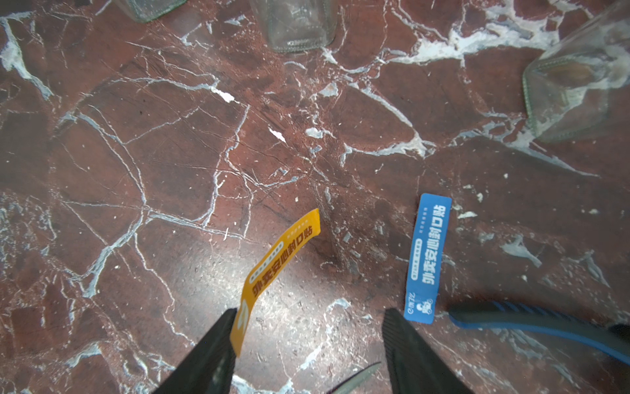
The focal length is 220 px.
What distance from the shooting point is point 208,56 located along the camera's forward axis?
176mm

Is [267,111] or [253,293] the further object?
[267,111]

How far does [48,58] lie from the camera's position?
19.1 centimetres

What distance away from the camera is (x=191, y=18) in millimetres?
180

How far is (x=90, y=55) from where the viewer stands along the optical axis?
0.187 meters

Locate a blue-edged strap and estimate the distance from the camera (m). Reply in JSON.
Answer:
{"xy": [546, 327], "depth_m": 0.126}

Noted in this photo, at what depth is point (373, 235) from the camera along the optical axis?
0.157 meters

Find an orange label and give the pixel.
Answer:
[272,270]

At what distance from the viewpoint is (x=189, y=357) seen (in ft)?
0.225

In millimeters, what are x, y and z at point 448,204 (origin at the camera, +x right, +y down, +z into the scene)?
(94, 7, 150)

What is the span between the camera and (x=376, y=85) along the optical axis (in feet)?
0.532

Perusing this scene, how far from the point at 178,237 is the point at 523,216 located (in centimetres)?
24.6

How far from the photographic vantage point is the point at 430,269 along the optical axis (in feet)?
0.495

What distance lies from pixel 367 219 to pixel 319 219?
0.110ft

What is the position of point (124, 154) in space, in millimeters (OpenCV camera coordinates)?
(-149, -30, 179)

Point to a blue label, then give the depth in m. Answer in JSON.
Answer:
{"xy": [428, 259], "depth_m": 0.152}

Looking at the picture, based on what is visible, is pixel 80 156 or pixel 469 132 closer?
pixel 469 132

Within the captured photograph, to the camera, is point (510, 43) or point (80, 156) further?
point (80, 156)

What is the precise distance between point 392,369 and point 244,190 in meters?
0.133

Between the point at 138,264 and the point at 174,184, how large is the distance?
0.064m
